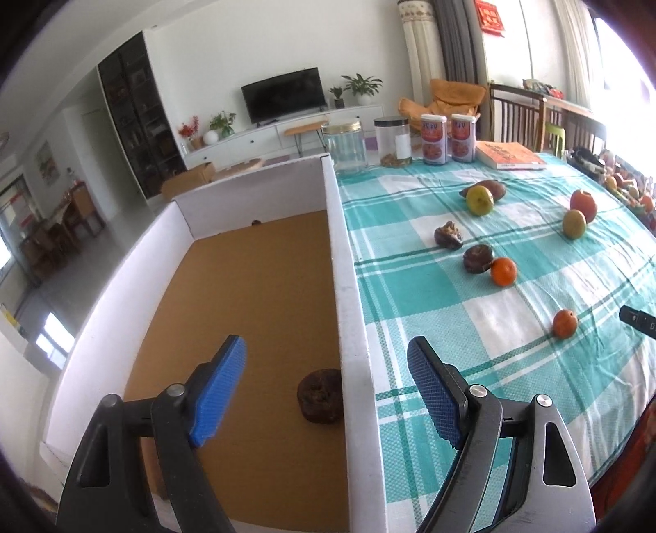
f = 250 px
depth to the spot at pixel (146, 154): 2.34m.
deeper of the spot at pixel (514, 117) and the spot at pixel (319, 103): The spot at pixel (319, 103).
the spot at pixel (363, 91) observed depth: 2.21m.
the spot at pixel (319, 103) → the spot at pixel (355, 463) length: 2.99m.
the spot at pixel (355, 463) vs the spot at pixel (238, 303) nearer camera: The spot at pixel (355, 463).
the spot at pixel (365, 188) depth: 0.49m.
